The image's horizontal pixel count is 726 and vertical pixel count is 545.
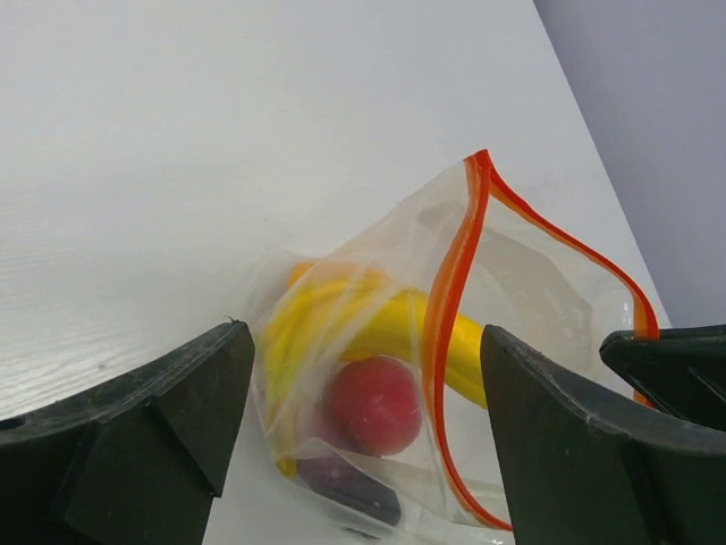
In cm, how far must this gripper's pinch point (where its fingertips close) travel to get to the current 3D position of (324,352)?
14.7

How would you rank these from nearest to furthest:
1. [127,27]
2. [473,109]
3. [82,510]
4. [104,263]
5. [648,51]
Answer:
[82,510] → [104,263] → [127,27] → [473,109] → [648,51]

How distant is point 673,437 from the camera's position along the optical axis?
64 millimetres

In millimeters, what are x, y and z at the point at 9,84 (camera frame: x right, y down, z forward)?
(-249, -132, 354)

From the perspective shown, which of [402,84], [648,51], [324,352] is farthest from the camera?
[648,51]

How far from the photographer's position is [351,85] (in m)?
0.513

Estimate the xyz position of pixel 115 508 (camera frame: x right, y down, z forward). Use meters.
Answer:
(-0.038, 0.037, 0.077)

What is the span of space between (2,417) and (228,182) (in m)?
0.224

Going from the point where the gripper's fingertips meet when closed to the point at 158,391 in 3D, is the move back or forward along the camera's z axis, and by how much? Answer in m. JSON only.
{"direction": "back", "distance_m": 0.057}

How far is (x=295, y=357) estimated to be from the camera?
11.68 inches

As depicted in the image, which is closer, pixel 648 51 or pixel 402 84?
pixel 402 84

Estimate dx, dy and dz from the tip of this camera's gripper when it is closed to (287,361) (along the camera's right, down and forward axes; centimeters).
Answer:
(-4.6, 3.6, 14.9)

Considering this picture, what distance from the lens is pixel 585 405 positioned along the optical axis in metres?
0.082

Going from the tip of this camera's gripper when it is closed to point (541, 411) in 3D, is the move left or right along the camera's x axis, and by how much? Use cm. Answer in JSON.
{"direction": "right", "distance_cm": 3.2}

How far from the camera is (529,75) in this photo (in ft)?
2.252

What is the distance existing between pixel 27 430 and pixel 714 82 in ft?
2.544

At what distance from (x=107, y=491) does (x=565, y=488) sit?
7.1 centimetres

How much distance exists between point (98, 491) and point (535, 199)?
23.89 inches

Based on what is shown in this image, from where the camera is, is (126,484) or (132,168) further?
(132,168)

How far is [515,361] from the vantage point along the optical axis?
0.353 ft

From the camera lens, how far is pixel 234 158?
1.386 ft

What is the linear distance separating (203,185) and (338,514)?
11.03 inches

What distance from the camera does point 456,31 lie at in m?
0.631

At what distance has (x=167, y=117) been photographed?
40.4cm

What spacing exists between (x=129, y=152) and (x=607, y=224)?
1.961 feet

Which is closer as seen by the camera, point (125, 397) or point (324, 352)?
point (125, 397)

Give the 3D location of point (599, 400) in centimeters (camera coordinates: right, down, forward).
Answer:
(4.2, 2.3, 8.6)
